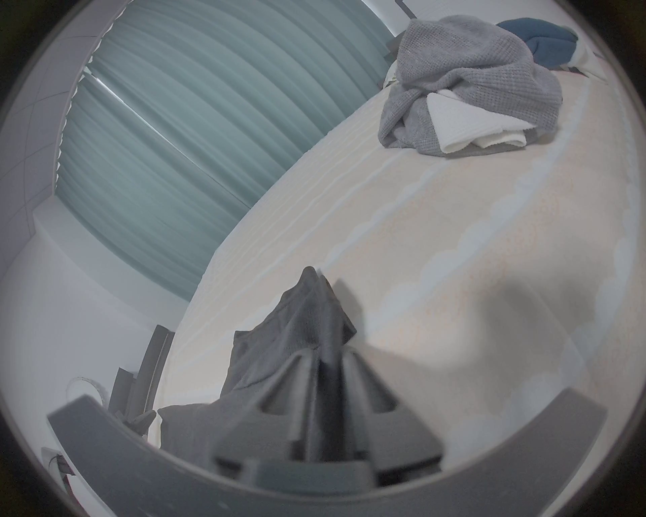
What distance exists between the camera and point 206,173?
107.8 cm

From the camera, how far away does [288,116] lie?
3.088 feet

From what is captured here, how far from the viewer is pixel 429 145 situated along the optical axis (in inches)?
5.15

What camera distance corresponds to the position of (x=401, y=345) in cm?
7.8

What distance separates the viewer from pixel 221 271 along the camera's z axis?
522 mm

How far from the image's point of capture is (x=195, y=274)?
5.488 feet

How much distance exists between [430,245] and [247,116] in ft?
4.423

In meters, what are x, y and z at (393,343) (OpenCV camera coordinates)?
(0.037, 0.044, 0.082)

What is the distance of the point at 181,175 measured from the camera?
1.036 meters

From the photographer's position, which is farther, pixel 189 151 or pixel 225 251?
pixel 189 151

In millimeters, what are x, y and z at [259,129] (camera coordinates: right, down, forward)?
(-421, -869, 964)

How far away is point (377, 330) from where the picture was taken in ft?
0.302

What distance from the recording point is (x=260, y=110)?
0.884 meters

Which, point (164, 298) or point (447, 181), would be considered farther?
point (164, 298)

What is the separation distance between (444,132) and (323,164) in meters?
0.331

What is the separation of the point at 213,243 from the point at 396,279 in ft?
5.713

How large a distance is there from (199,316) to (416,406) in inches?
21.70

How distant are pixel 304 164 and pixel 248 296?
55.0 centimetres

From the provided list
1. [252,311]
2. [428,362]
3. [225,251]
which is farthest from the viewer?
[225,251]

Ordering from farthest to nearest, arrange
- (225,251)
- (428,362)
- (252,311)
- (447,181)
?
(225,251) → (252,311) → (447,181) → (428,362)

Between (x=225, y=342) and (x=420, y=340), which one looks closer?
(x=420, y=340)

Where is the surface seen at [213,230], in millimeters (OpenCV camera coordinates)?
(-972, -250, 1382)

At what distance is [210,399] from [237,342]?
0.360ft
